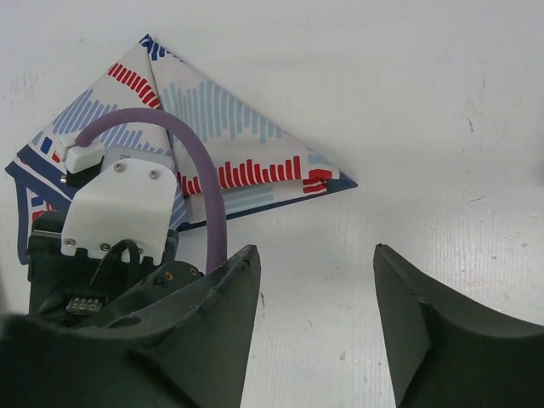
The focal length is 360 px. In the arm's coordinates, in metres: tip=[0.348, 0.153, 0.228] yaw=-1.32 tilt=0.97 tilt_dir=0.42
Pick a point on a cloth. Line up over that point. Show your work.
Cloth: at (274, 173)
Going straight down, the gripper lands at: (372, 246)
Offset right in the image ≈ -0.092 m
Offset up in the image ≈ 0.071 m
Image right, in the arm's axes = (cos(yaw), sin(yaw)) = (cos(-1.32), sin(-1.32)) = (0.248, -0.969)
Image up, in the arm's axes = (-sin(yaw), cos(yaw)) = (0.969, 0.248)
Move = offset right × image right + offset up × image up = -0.092 × (0.248, -0.969) + 0.071 × (0.969, 0.248) = (0.046, 0.107) m
Goal = tip + move = (0.348, 0.153) + (0.046, 0.107) = (0.394, 0.260) m
Length of the move = √(0.046² + 0.107²) = 0.116 m
Already lined up (within 0.02 m)? 0.116 ≥ 0.02, so no
